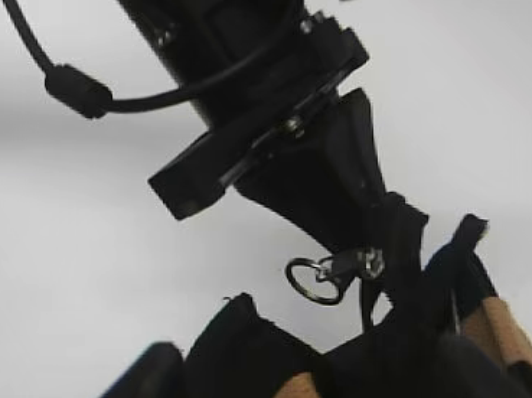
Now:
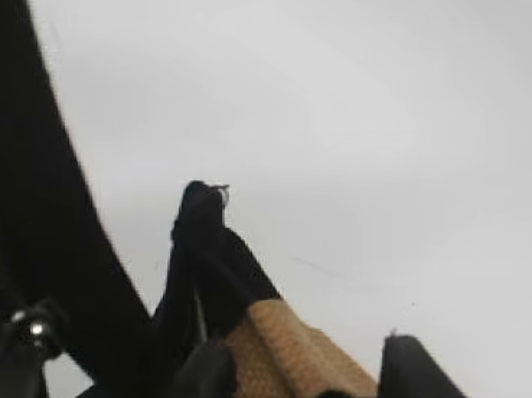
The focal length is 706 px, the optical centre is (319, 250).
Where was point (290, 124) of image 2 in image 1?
[441, 155]
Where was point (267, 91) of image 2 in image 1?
[424, 128]
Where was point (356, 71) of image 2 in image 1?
[498, 115]
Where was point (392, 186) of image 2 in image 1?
[522, 208]
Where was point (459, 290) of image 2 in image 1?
out of view
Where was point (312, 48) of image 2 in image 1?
[462, 96]
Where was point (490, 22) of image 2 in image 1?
out of view
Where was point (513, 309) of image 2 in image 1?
out of view
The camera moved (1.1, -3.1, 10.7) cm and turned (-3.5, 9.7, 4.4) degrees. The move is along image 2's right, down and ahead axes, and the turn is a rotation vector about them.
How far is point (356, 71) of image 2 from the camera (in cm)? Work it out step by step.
In image 1: (498, 115)
Lens distortion: small
Corrected for the turn = (498, 115) rotated by (3.5, -9.7, -4.4) degrees = (364, 65)
Parallax in x = 364 - 356 = 8 px, too small to triangulate
Depth ≈ 44.5 cm
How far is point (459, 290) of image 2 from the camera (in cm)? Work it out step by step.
In image 1: out of view, so can't triangulate
Depth ≈ 37.8 cm
